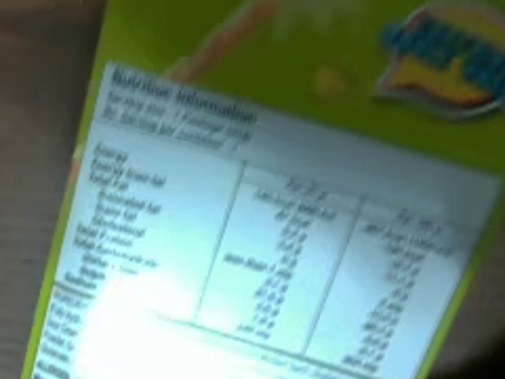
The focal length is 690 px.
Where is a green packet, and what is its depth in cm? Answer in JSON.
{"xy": [354, 1], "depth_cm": 11.3}
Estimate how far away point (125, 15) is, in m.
0.118
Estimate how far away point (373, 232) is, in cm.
12.5
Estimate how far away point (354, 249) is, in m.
0.126
